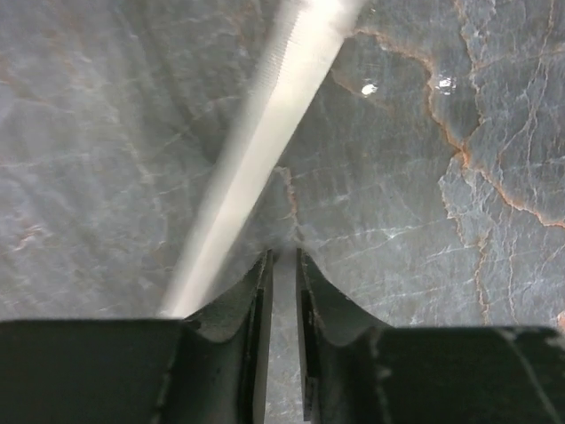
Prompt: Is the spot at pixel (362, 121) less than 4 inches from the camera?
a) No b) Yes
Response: a

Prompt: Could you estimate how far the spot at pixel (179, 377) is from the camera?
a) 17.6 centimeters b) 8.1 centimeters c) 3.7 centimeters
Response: c

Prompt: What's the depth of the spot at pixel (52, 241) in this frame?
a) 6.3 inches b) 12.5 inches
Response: a

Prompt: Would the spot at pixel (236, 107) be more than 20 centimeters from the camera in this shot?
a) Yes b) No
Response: b

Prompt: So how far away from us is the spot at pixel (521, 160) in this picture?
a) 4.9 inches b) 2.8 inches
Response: a

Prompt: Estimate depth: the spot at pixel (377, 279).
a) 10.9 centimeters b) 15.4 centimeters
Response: b

